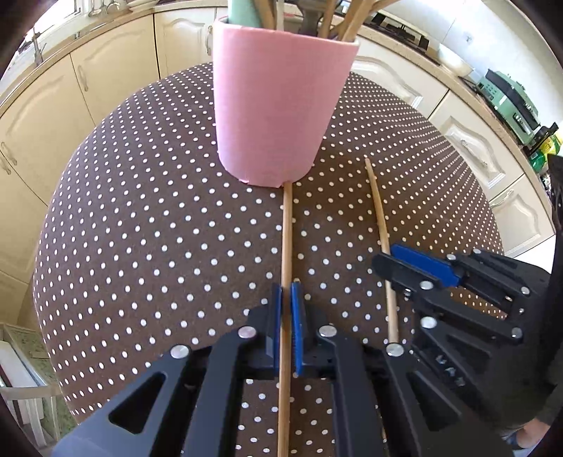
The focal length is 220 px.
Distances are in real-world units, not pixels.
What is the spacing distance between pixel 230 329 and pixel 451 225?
0.748ft

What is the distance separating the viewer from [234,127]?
0.113m

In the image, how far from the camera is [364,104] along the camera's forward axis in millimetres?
237

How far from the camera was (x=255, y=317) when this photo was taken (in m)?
0.090

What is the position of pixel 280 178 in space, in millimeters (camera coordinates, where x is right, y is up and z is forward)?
(-2, 40, 148)

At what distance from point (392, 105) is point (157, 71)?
1159 mm

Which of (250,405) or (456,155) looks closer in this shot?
(250,405)

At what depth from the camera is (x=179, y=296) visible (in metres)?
0.113

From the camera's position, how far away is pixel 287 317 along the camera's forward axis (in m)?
0.114

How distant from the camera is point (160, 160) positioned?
148mm

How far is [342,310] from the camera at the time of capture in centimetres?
12.7

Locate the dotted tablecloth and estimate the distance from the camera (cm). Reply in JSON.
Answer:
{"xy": [158, 229], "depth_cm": 12.7}

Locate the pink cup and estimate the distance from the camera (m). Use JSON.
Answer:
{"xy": [274, 105], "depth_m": 0.095}

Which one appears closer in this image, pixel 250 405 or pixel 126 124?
pixel 250 405

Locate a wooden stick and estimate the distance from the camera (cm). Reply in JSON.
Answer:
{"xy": [287, 229], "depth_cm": 14.0}

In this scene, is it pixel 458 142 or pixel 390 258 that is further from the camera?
pixel 458 142

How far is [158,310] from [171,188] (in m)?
0.085

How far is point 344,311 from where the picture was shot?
0.127 m

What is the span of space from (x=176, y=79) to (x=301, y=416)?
14.02 inches

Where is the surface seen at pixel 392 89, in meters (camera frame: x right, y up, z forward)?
(0.324, 0.433, 0.474)
